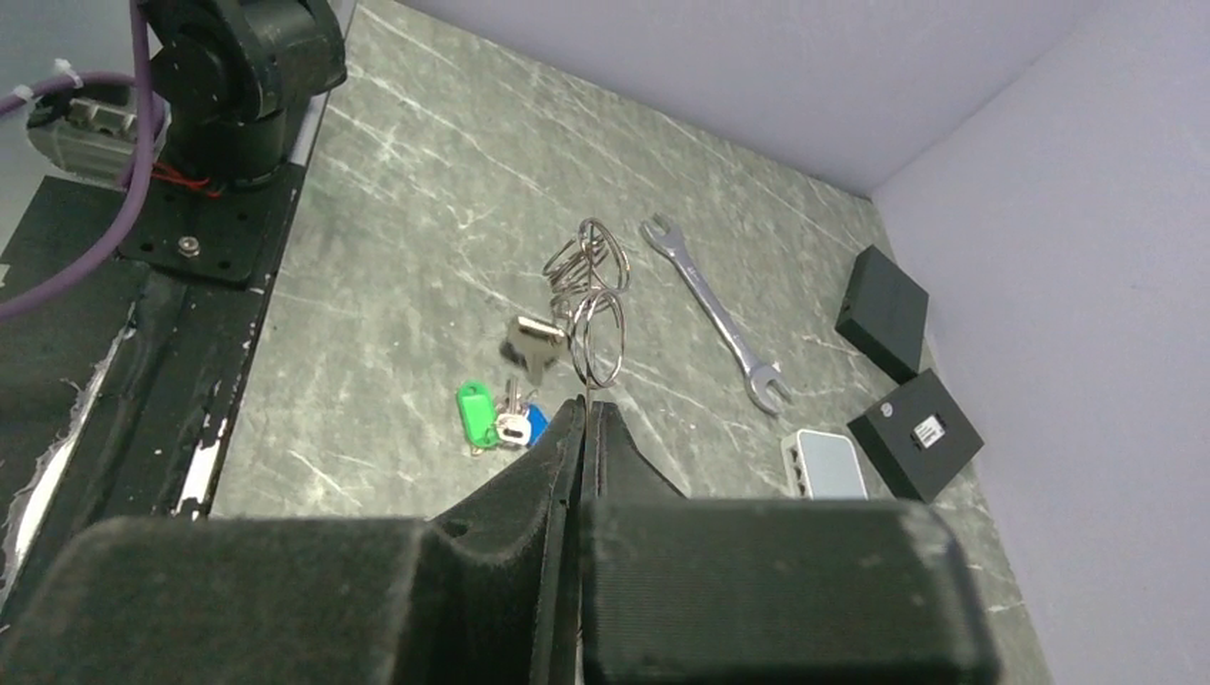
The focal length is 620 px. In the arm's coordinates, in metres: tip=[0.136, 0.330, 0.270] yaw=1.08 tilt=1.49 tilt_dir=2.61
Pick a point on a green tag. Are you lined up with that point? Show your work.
Green tag: pixel (477, 406)
Where the gripper would land if it went straight down: (383, 611)
Error right in the image ≈ 0.034 m
Error up in the image ≈ 0.134 m
Image right, in the arm's axes = (cos(yaw), sin(yaw)) = (cos(1.08), sin(1.08)) = (0.471, 0.882)
Image up, in the arm's axes = (-sin(yaw), cos(yaw)) = (-0.882, 0.471)
Move = error right · image right + error up · image up = 0.034 · (0.471, 0.882) + 0.134 · (-0.882, 0.471) = (-0.102, 0.093) m
Goal = tip + move = (0.136, 0.330) + (-0.102, 0.093) = (0.034, 0.423) m
Length of the move = √((-0.102)² + 0.093²) = 0.138 m
Lined up (within 0.02 m)? 0.138 ≥ 0.02, so no
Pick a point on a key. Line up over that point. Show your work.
Key: pixel (535, 341)
Where the gripper would land if it went straight down: (383, 611)
Error right in the image ≈ 0.068 m
Error up in the image ≈ 0.193 m
Image right, in the arm's axes = (cos(yaw), sin(yaw)) = (cos(1.08), sin(1.08)) = (0.471, 0.882)
Image up, in the arm's axes = (-sin(yaw), cos(yaw)) = (-0.882, 0.471)
Move = error right · image right + error up · image up = 0.068 · (0.471, 0.882) + 0.193 · (-0.882, 0.471) = (-0.138, 0.151) m
Goal = tip + move = (0.136, 0.330) + (-0.138, 0.151) = (-0.002, 0.481) m
Length of the move = √((-0.138)² + 0.151²) = 0.205 m
Already lined up (within 0.02 m)? 0.205 ≥ 0.02, so no
